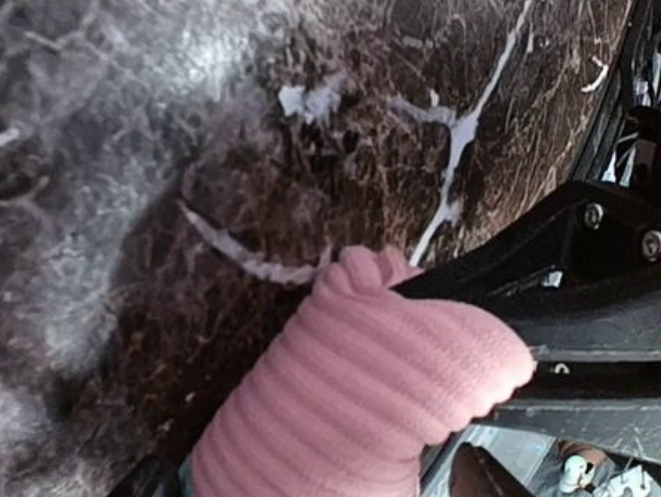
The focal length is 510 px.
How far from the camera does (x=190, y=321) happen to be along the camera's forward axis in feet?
0.335

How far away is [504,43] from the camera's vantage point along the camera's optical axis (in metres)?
0.161

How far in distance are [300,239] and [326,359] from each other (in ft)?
0.147

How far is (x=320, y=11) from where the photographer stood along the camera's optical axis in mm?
98

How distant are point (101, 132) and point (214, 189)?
26 millimetres

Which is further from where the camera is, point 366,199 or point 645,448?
point 366,199

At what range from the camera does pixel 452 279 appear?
0.332 ft

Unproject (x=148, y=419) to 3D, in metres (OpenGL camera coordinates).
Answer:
(-0.039, -0.038, -0.103)

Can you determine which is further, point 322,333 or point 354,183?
point 354,183

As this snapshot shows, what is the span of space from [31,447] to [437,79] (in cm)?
13.6

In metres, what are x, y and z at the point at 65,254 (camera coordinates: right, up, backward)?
(-0.044, -0.002, -0.077)

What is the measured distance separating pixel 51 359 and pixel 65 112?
44 millimetres

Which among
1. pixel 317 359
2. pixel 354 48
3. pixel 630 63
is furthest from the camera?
pixel 630 63

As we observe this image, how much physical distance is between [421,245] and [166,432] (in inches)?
3.77

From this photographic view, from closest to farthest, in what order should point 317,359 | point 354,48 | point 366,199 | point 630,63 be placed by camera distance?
point 317,359
point 354,48
point 366,199
point 630,63

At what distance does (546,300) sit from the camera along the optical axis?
85mm

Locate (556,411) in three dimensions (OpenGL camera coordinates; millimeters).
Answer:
(44, -32, -89)

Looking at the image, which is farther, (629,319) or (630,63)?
(630,63)

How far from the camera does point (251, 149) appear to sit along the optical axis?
3.87 inches

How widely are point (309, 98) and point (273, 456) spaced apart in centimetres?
7.1

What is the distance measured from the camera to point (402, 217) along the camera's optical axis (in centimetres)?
14.7

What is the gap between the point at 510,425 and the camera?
0.090 m

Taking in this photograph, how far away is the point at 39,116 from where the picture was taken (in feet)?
0.215
